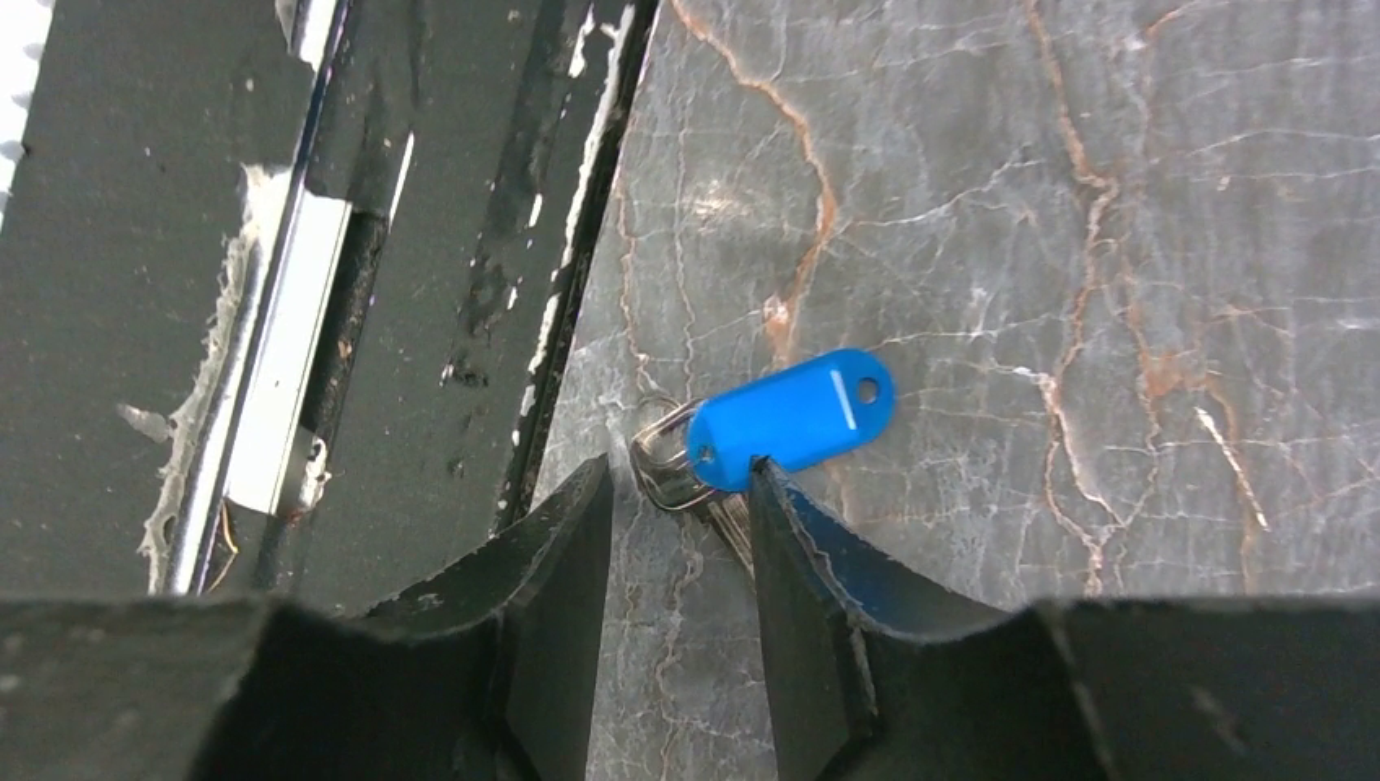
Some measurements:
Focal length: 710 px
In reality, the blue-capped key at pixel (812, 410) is 21mm wide.
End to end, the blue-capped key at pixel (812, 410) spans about 48mm.
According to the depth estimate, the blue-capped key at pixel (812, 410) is 149mm from the camera.
